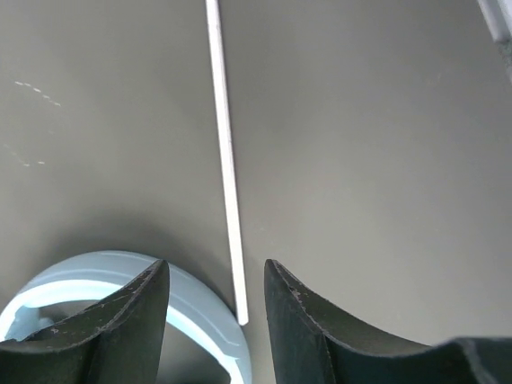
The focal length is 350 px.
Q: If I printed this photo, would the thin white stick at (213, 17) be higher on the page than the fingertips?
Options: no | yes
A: yes
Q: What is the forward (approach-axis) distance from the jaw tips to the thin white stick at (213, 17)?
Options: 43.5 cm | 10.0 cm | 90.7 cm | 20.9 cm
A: 10.0 cm
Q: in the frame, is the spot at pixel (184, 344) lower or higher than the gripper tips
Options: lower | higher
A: lower
